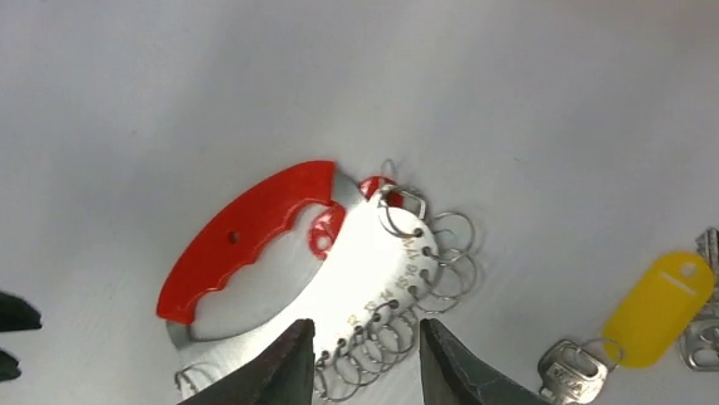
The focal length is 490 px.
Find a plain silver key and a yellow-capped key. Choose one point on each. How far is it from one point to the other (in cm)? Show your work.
Plain silver key: at (715, 332), depth ≈ 17.9 cm
Yellow-capped key: at (676, 286), depth ≈ 18.0 cm
Gap in the image plane ≈ 2.2 cm
Depth gap = 18.0 - 17.9 = 0.1 cm
Distance = √(gap in the image plane² + depth gap²) = √(2.2² + 0.1²) = 2.2 cm
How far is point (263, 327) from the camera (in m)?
0.234
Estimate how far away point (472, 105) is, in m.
0.201
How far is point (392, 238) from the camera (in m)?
0.213
